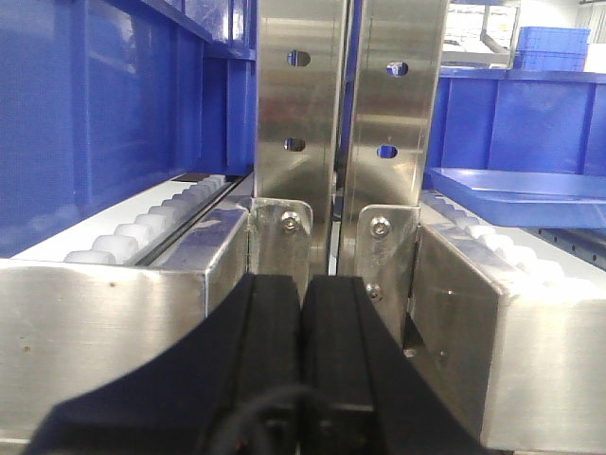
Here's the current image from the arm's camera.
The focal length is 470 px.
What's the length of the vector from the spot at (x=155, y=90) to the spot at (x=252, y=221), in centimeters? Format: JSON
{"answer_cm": 21.0}
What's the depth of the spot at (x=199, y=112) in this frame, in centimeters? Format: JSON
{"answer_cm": 57.4}
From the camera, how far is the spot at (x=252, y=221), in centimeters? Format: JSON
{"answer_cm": 29.0}
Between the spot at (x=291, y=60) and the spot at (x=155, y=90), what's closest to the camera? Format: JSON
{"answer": "spot at (x=291, y=60)"}
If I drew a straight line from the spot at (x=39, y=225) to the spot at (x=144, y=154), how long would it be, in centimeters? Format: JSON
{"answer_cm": 16.2}
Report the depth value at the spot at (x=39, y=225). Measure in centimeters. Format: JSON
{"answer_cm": 27.3}
